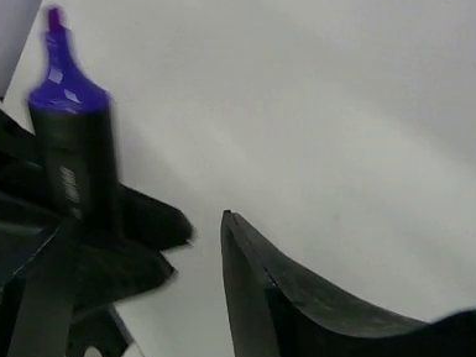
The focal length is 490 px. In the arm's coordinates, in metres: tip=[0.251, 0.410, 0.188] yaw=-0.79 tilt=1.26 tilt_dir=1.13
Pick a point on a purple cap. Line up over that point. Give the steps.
Purple cap: at (67, 90)
Going straight down, the gripper lands at: (378, 244)
Error right in the picture: about 0.000 m
Error up in the picture: about 0.035 m
Picture right, in the arm's axes = (cos(yaw), sin(yaw)) = (cos(-0.79), sin(-0.79)) = (0.704, -0.710)
Picture up, in the arm's axes = (-sin(yaw), cos(yaw)) = (0.710, 0.704)
Move = error right * picture right + error up * picture up = 0.000 * (0.704, -0.710) + 0.035 * (0.710, 0.704) = (0.025, 0.025) m
New position = tip + move = (0.251, 0.410) + (0.025, 0.025) = (0.276, 0.435) m
Length of the move = sqrt(0.025^2 + 0.025^2) = 0.035 m
Lined up before moving (within 0.02 m)? 0.035 >= 0.02, so no
